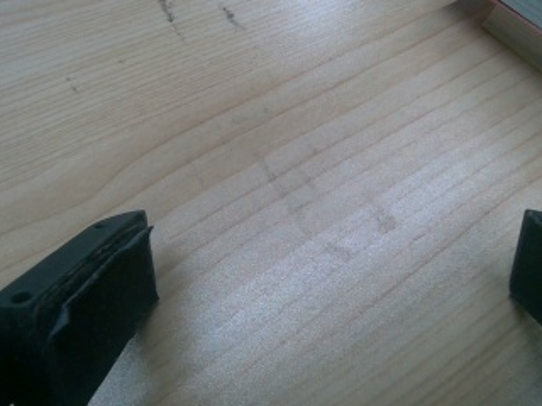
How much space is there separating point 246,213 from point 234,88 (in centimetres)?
4.8

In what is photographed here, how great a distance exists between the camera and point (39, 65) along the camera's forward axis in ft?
0.459

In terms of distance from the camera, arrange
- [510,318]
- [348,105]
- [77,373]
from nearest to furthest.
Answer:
1. [77,373]
2. [510,318]
3. [348,105]

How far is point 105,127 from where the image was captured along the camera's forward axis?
0.412 feet

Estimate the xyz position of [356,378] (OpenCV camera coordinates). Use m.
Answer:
(0.021, 0.043, 0.088)

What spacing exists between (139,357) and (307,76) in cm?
10.2

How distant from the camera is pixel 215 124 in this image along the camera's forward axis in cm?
12.3

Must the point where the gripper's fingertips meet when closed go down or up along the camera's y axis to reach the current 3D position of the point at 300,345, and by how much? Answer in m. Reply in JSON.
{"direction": "down", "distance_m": 0.029}

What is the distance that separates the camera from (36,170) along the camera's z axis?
12.0 centimetres

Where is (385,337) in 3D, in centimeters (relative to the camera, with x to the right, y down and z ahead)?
(2.9, 3.4, 9.2)

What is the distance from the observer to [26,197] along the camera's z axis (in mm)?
116

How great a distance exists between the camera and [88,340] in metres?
0.065

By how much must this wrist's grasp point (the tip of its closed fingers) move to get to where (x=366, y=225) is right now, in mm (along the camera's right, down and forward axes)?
(11, -1, -8)

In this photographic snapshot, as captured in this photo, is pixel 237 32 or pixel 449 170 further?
pixel 237 32

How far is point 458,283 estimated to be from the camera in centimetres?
9.6

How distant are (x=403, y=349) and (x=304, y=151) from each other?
6.4 centimetres

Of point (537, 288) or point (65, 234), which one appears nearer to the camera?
point (537, 288)

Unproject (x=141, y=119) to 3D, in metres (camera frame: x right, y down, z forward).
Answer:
(-0.043, -0.028, 0.126)

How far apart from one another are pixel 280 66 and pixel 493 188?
0.082m

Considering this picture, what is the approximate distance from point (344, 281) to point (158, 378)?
0.173 feet

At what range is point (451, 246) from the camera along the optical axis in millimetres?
100

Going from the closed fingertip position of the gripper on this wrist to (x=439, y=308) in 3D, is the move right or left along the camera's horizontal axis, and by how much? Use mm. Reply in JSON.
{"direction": "right", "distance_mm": 28}

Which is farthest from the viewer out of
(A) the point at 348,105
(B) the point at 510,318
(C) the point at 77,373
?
(A) the point at 348,105

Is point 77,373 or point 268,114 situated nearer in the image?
point 77,373

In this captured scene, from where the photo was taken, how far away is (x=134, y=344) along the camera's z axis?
9.5 centimetres

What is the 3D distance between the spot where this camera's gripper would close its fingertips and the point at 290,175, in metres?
0.019

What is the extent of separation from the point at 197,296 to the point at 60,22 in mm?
126
